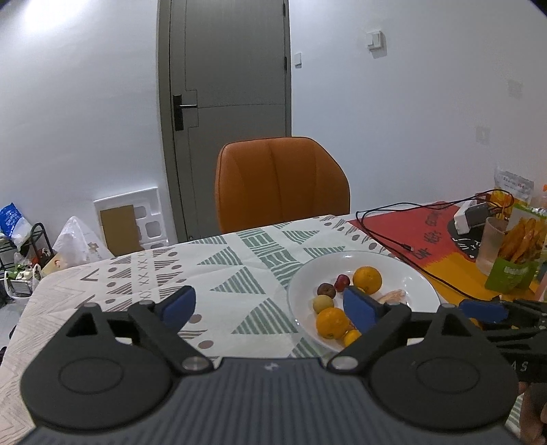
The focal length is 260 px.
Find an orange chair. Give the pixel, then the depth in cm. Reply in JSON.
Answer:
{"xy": [282, 181], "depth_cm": 82.3}

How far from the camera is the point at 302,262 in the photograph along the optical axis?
423mm

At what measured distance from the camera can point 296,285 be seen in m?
0.33

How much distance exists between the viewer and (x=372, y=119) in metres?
1.00

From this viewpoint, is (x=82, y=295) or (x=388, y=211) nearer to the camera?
(x=82, y=295)

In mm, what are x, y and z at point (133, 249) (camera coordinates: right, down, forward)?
(-926, 137, 1529)

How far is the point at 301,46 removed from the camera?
1.32 meters

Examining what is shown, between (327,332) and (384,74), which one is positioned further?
(384,74)

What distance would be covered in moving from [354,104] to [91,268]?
122.3cm

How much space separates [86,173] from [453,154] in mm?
1888

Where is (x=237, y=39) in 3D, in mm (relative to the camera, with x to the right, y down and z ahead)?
(-216, -1226, 1308)

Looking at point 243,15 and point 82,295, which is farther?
point 243,15

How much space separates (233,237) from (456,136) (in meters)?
0.78

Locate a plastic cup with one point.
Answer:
[492, 245]

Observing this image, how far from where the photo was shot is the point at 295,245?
46.5 centimetres

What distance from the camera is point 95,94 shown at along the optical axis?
1.11 m

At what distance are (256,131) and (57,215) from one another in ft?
4.93

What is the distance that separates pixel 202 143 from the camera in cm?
152.2

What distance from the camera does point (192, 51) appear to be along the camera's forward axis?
4.078 feet

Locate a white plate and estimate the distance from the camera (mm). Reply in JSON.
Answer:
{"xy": [417, 284], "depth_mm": 313}
